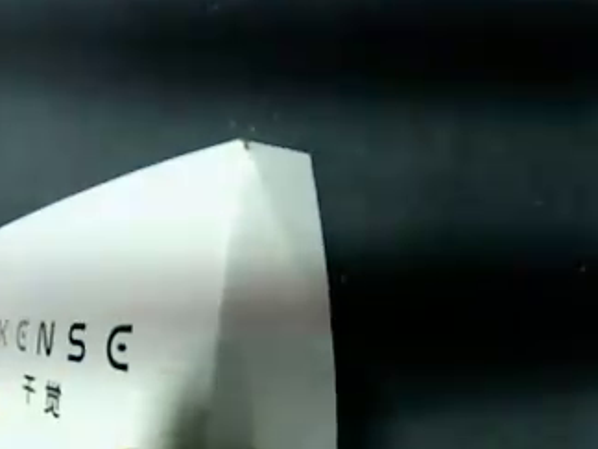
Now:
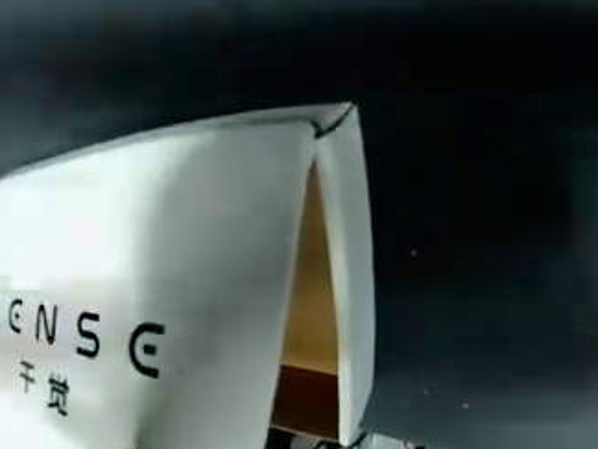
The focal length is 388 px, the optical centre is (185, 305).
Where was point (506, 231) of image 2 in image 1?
[435, 245]
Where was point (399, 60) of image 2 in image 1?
[320, 89]
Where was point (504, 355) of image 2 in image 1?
[454, 407]
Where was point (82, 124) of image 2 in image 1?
[86, 161]
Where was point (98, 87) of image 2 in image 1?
[104, 128]
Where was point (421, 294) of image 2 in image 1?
[353, 328]
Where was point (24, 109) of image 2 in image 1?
[50, 146]
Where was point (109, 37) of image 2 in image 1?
[119, 87]
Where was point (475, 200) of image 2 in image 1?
[397, 213]
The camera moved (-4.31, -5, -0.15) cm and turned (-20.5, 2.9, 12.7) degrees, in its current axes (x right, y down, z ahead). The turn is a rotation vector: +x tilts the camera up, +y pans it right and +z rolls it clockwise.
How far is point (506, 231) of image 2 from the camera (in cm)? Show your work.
Same point in image 1: (435, 245)
Lens distortion: too large to triangulate
Depth ≈ 9.9 cm
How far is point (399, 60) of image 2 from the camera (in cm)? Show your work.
Same point in image 1: (320, 89)
Lens distortion: too large to triangulate
Depth ≈ 8.6 cm
